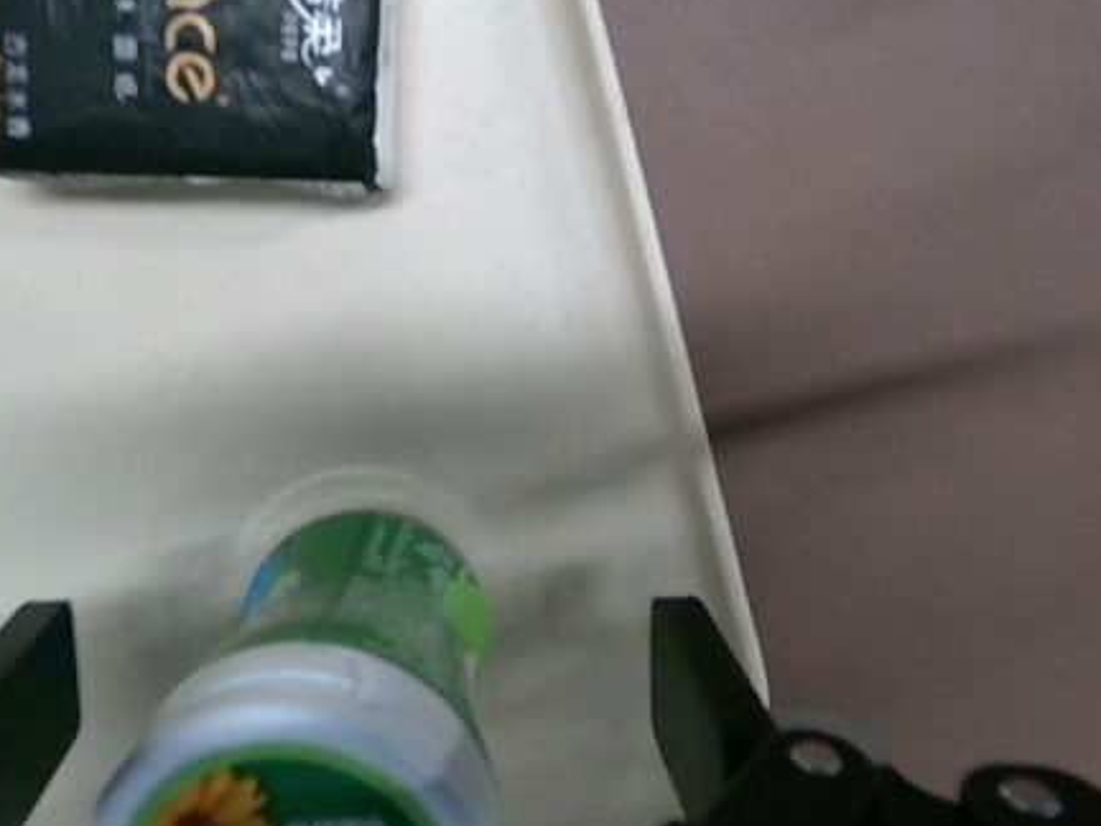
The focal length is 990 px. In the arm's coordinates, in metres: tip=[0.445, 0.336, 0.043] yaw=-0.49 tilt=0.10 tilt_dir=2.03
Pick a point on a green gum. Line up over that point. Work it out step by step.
Green gum: at (319, 730)
Going straight down, the gripper lands at: (372, 609)
Error right in the image ≈ -0.002 m
Error up in the image ≈ -0.001 m
Image right, in the arm's axes = (cos(yaw), sin(yaw)) = (cos(-0.49), sin(-0.49)) = (0.882, -0.471)
Image up, in the arm's axes = (-sin(yaw), cos(yaw)) = (0.471, 0.882)
Move = error right × image right + error up × image up = -0.002 × (0.882, -0.471) + (-0.001) × (0.471, 0.882) = (-0.002, 0.000) m
New position = tip + move = (0.445, 0.336) + (-0.002, 0.000) = (0.443, 0.336) m
Length of the move = √((-0.002)² + 0.000²) = 0.002 m
Lined up already (within 0.02 m)? 0.002 < 0.02, so yes
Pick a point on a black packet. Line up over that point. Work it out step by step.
Black packet: at (187, 31)
Going straight down, the gripper lands at: (372, 609)
Error right in the image ≈ -0.032 m
Error up in the image ≈ 0.094 m
Image right, in the arm's axes = (cos(yaw), sin(yaw)) = (cos(-0.49), sin(-0.49)) = (0.882, -0.471)
Image up, in the arm's axes = (-sin(yaw), cos(yaw)) = (0.471, 0.882)
Move = error right × image right + error up × image up = -0.032 × (0.882, -0.471) + 0.094 × (0.471, 0.882) = (0.016, 0.098) m
New position = tip + move = (0.445, 0.336) + (0.016, 0.098) = (0.461, 0.434) m
Length of the move = √(0.016² + 0.098²) = 0.099 m
Lined up already (within 0.02 m)? 0.099 ≥ 0.02, so no
